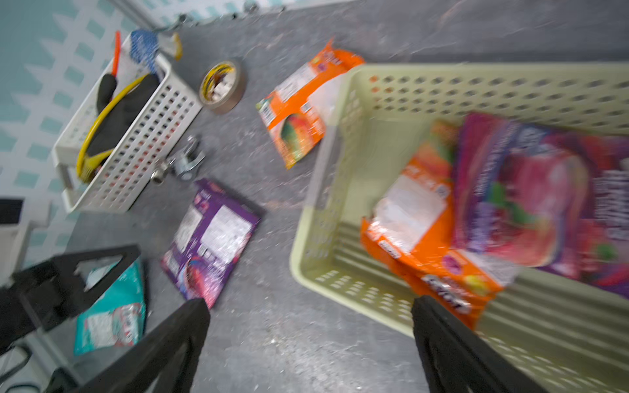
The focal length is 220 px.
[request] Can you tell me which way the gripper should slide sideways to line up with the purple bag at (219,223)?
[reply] left
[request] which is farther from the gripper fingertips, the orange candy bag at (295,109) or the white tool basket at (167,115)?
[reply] the white tool basket
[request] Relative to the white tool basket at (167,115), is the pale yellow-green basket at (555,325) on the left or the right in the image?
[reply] right
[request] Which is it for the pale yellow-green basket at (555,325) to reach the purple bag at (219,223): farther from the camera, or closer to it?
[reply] farther
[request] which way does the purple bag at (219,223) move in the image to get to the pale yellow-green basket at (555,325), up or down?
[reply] down
